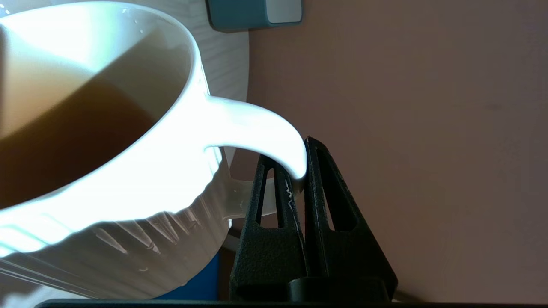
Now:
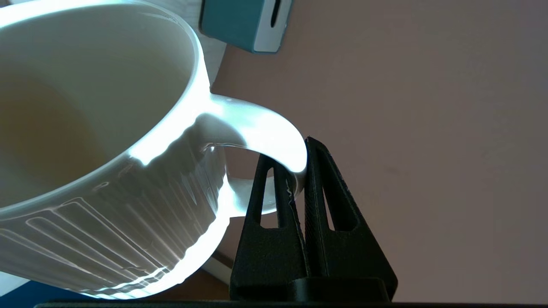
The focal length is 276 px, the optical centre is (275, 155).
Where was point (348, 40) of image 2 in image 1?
out of view
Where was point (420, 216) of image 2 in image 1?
out of view
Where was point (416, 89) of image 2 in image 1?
out of view
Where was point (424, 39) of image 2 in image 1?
out of view
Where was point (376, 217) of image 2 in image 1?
[490, 172]
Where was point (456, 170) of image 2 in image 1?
out of view
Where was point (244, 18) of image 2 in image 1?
out of view
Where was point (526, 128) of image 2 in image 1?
out of view
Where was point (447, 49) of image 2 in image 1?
out of view
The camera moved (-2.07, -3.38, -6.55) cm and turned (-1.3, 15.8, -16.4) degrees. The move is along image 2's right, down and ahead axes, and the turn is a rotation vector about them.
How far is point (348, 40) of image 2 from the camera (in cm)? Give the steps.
In image 1: out of view, so can't triangulate
Depth ≈ 42.0 cm
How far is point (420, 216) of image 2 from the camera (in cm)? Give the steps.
In image 1: out of view, so can't triangulate
Depth ≈ 46.3 cm
